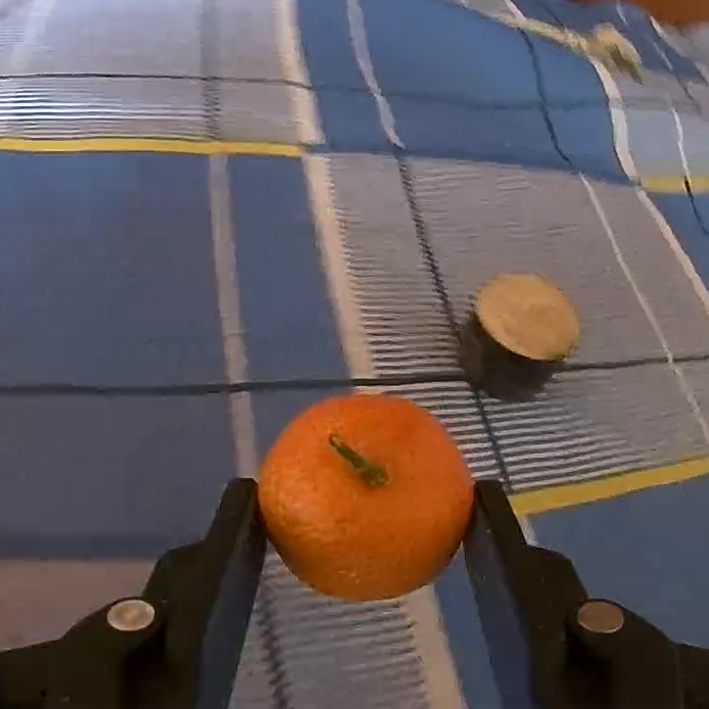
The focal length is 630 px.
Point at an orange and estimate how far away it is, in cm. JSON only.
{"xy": [368, 494], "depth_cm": 9.7}
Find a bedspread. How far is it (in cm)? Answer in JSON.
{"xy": [123, 273], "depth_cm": 19.4}
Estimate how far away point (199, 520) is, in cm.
15.6
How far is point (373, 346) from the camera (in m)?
0.204
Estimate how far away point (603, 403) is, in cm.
21.3
